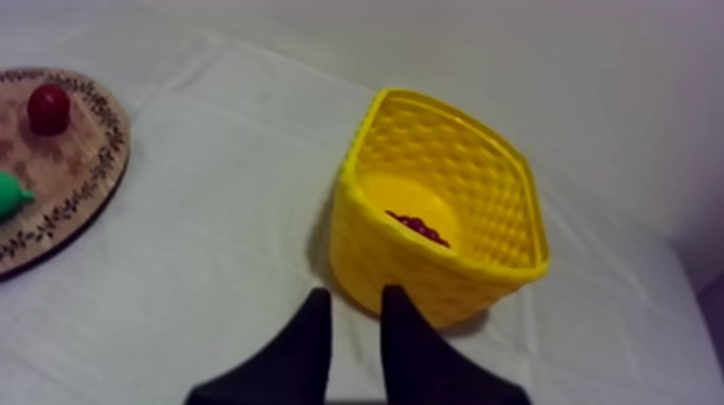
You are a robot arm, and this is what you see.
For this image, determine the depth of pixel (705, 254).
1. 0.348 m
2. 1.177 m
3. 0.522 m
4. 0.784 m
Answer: 4
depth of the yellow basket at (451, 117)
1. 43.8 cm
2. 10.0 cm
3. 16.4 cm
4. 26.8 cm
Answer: 1
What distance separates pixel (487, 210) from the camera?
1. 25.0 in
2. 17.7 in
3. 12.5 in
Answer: 2
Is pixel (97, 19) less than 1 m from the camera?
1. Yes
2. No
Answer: 1
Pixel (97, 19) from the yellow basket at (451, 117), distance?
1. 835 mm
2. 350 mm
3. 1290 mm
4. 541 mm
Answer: 4
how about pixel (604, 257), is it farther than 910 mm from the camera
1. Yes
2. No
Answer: 2
